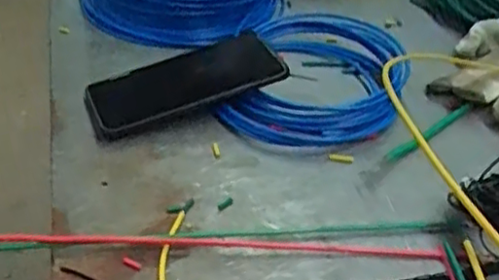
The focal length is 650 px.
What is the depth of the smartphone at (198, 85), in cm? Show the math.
Edge pixels: (90, 120), (279, 57)
True span parallel to the image plane ≈ 17.4 cm
Span in pixels = √((279 − 90)² + (120 − 57)²) = 199 px
Distance from the camera = focal length × true span / span in pixels = 650 × 17.4 / 199 = 56.8 cm
